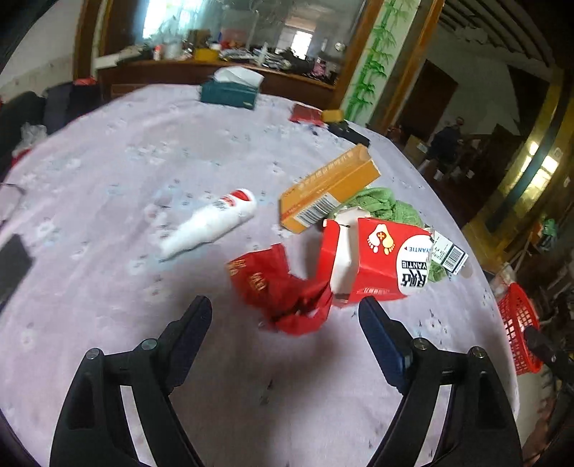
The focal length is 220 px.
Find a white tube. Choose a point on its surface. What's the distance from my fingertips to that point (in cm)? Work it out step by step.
Where the fingertips would meet: at (285, 296), depth ≈ 13.1 cm
White tube: at (212, 224), depth ≈ 17.7 cm
Ahead = object depth − fingertip depth = 17.7 − 13.1 = 4.6 cm
Right of the fingertips ≈ -6.1 cm
Down from the fingertips ≈ -4.7 cm
Distance = √(ahead² + right² + down²) = √(4.6² + (-6.1)² + (-4.7)²) = 9.0 cm
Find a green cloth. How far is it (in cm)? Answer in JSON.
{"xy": [384, 204], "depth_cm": 21.0}
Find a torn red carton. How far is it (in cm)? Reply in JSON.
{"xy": [377, 262], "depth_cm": 15.0}
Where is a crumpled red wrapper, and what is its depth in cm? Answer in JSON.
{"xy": [280, 291], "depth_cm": 11.0}
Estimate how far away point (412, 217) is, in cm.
20.6
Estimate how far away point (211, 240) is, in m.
0.187
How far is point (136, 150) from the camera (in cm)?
25.6
